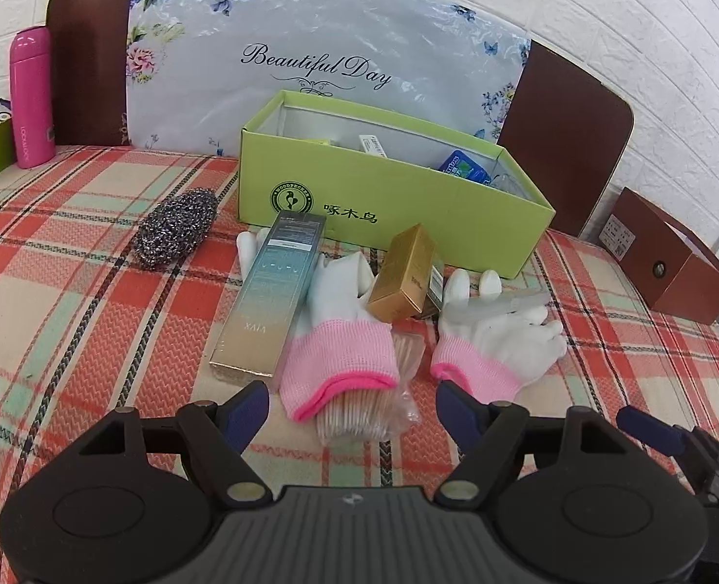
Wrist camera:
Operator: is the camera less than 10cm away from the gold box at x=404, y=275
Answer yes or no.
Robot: No.
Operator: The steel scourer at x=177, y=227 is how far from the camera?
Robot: Approx. 23.7cm.
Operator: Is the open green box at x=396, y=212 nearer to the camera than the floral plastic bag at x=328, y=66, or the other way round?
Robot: The open green box.
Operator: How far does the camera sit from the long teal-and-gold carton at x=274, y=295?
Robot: Approx. 22.2cm.
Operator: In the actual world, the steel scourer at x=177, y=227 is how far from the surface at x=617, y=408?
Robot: Approx. 40.4cm.
